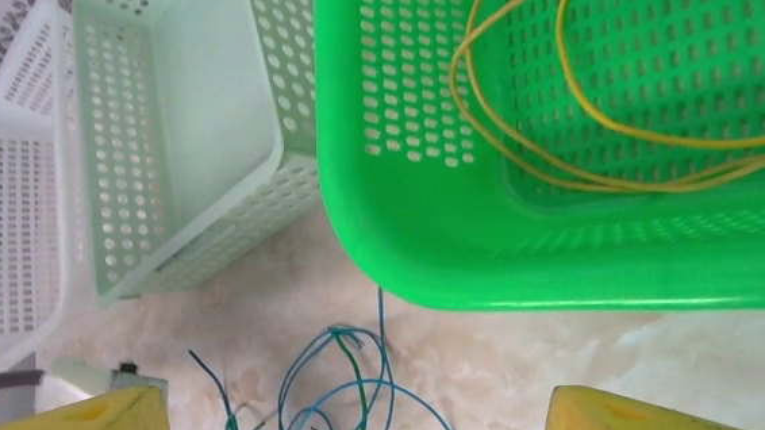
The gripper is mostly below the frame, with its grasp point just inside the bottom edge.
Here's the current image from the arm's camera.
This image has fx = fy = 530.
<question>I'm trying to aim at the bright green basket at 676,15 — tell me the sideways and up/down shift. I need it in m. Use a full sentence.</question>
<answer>For the TCP to aim directly at the bright green basket at 676,15, the required in-plane correction is 0.14 m to the right and 0.05 m up.</answer>
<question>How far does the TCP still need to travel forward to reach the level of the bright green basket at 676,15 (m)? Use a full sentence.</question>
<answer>The approach-axis offset between the TCP and the bright green basket at 676,15 is 0.17 m.</answer>
